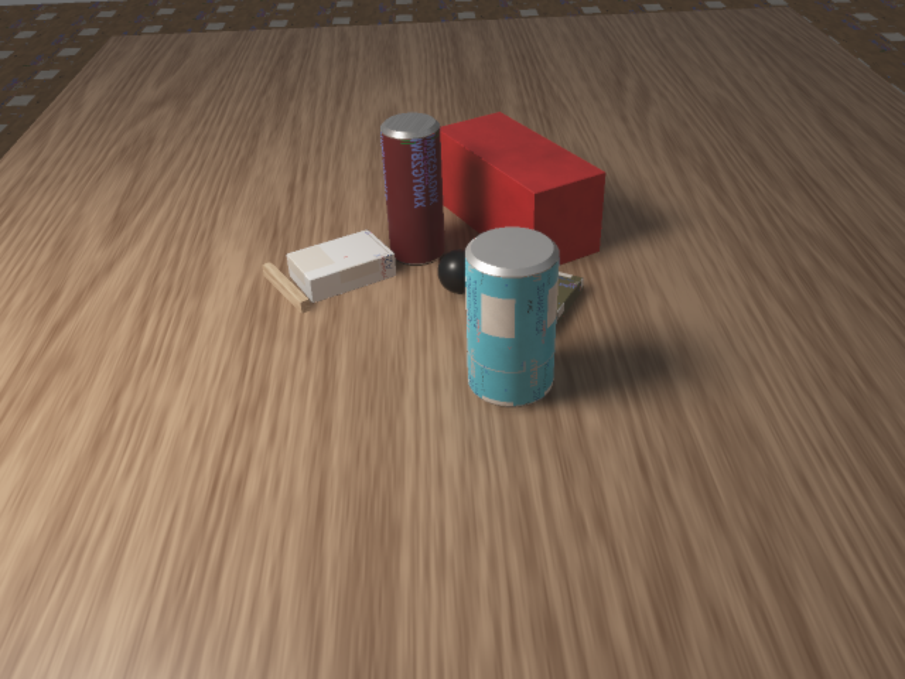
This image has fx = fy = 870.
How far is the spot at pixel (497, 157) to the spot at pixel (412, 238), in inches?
approx. 4.4 inches
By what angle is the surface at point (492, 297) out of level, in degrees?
approx. 90°
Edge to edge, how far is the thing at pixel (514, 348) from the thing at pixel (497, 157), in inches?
approx. 5.0 inches
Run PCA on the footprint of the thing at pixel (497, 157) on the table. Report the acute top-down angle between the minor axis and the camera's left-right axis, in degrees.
approx. 29°
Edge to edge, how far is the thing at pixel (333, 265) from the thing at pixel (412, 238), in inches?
approx. 0.4 inches
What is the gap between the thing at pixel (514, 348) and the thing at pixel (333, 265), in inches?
approx. 6.2 inches
